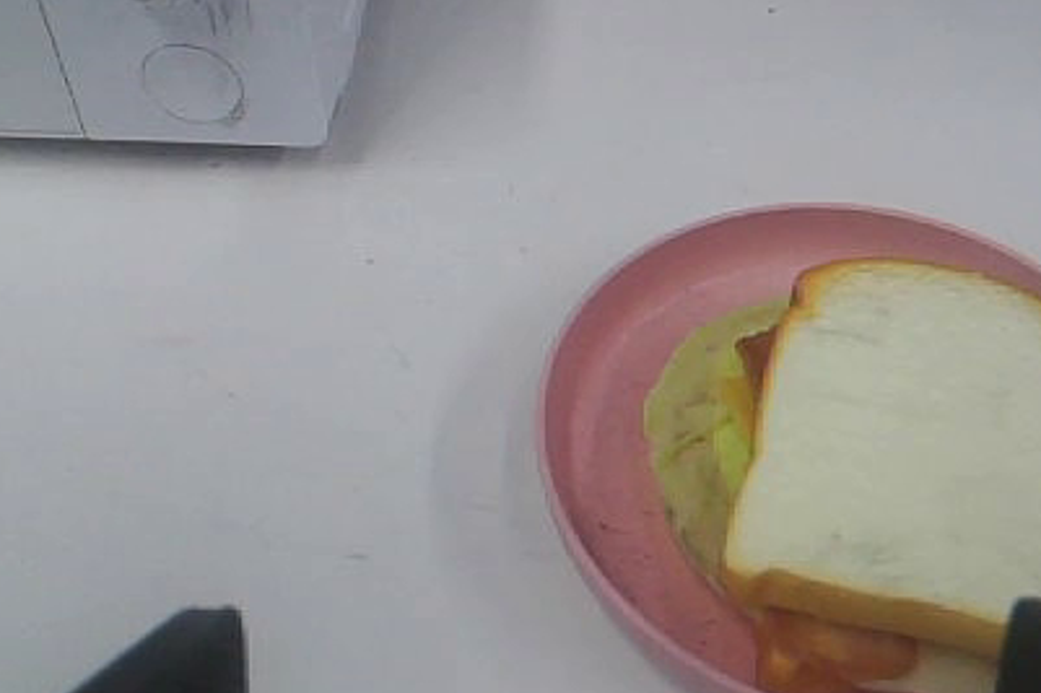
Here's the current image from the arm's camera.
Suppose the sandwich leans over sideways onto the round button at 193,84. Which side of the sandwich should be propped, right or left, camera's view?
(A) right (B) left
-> B
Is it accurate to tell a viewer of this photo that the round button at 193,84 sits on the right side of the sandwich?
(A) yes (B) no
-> B
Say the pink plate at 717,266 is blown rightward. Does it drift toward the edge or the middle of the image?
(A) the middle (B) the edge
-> B
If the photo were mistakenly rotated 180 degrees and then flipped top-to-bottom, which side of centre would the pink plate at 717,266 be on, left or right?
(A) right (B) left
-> B
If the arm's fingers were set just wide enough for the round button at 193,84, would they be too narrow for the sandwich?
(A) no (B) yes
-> B
